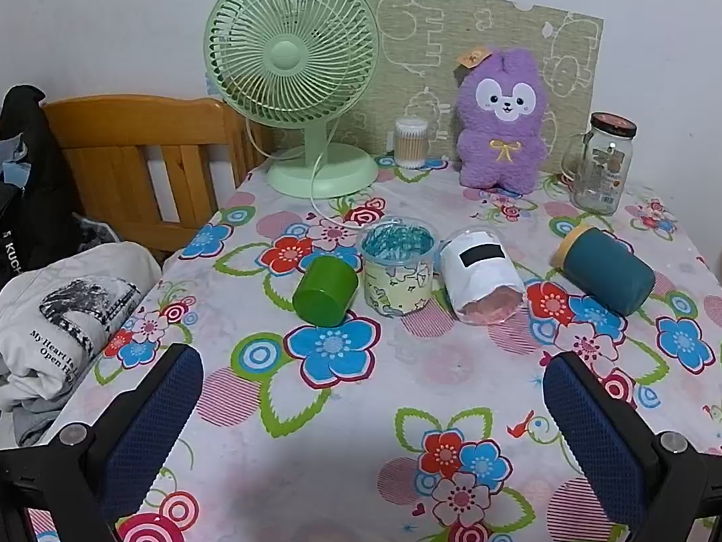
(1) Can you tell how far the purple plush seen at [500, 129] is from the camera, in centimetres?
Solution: around 56.3 centimetres
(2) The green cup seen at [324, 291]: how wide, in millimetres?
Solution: around 50 millimetres
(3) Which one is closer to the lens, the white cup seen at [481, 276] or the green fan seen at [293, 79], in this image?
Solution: the white cup
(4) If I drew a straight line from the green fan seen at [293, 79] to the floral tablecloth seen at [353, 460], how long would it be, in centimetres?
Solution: around 40.3 centimetres
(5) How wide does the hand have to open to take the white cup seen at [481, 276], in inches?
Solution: around 2.7 inches
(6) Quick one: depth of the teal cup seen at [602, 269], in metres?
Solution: around 0.382 metres
